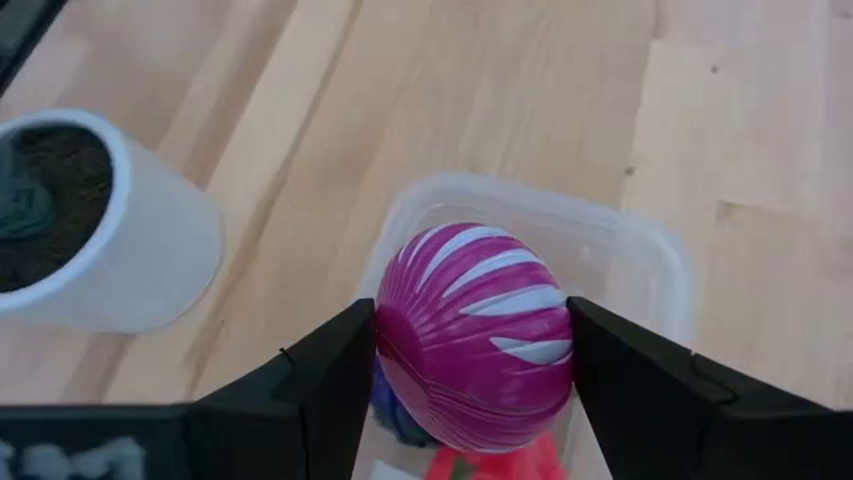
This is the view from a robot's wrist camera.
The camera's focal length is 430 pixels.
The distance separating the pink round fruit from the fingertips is 2.2 centimetres.
